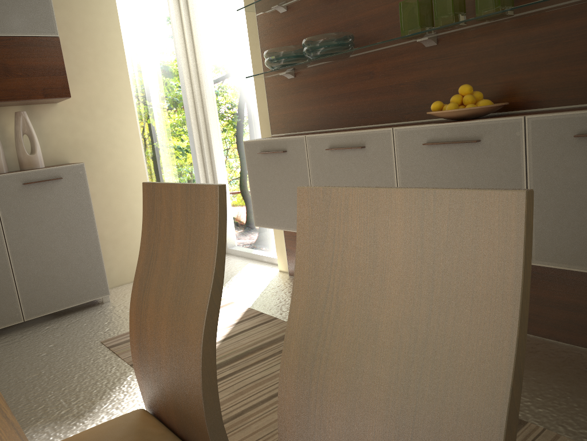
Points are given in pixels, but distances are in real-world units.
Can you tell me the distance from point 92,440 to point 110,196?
122 inches

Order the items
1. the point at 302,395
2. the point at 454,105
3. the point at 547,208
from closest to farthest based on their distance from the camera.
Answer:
the point at 302,395 < the point at 547,208 < the point at 454,105

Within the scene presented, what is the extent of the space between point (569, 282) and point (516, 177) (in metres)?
0.62

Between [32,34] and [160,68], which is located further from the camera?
[160,68]

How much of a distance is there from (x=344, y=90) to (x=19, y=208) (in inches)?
86.7

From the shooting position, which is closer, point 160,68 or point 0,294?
point 0,294

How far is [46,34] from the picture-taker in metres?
3.31

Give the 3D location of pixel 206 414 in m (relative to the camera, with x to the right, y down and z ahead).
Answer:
(-0.17, 0.37, 0.98)

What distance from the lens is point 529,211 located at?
534 mm

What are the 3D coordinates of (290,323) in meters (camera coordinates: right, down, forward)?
(0.00, 0.16, 0.78)

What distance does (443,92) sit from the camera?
248cm

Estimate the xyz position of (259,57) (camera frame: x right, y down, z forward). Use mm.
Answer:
(-240, -1150, 3583)

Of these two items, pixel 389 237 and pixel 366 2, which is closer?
pixel 389 237

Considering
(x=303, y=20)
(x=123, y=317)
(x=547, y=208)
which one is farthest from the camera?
(x=123, y=317)

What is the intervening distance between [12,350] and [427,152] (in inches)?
103

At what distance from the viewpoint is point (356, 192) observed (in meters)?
0.70

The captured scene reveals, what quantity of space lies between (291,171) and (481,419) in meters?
2.48

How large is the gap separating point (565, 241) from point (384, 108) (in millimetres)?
1261

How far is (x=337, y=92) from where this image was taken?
9.93 feet

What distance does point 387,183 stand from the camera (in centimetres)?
243

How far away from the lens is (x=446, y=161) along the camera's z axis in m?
2.16

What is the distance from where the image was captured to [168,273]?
111 cm

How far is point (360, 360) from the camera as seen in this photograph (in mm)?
676
